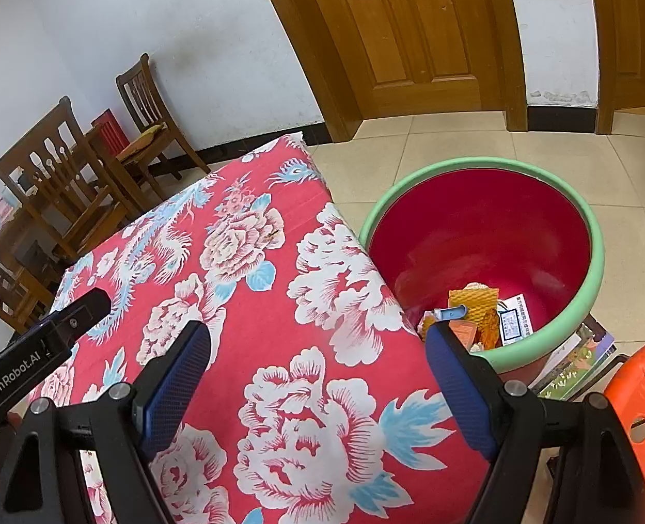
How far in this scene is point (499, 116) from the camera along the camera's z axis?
1.234m

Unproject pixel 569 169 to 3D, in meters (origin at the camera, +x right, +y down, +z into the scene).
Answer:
(0.930, -0.327, 0.888)

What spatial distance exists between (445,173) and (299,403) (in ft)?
0.958

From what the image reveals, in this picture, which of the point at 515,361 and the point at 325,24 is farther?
the point at 325,24

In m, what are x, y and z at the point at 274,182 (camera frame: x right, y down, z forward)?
(-0.065, -0.107, 0.416)

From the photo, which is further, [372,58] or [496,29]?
[372,58]

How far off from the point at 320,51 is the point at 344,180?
643 mm

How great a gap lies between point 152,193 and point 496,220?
1955 millimetres

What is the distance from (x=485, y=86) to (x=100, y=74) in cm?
252.8

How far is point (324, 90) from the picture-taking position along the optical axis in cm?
135.4

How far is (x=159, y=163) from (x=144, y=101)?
55.3 cm

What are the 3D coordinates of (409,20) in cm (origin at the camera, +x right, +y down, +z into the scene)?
(40.0, -108.6, 109.3)

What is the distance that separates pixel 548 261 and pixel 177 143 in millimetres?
2230

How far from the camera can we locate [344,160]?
4.761 ft

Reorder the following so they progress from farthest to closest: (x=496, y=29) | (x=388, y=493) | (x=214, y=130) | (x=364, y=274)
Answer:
(x=214, y=130) → (x=496, y=29) → (x=364, y=274) → (x=388, y=493)

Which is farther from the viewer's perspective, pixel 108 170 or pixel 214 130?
pixel 214 130

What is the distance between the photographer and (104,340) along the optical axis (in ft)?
1.085

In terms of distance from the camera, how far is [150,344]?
29.6cm

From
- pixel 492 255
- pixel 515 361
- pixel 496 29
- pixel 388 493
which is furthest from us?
pixel 496 29

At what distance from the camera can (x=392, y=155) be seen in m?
1.327

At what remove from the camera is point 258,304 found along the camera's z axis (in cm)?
27.9

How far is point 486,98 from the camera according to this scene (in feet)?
4.083

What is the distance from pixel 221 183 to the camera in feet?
1.572
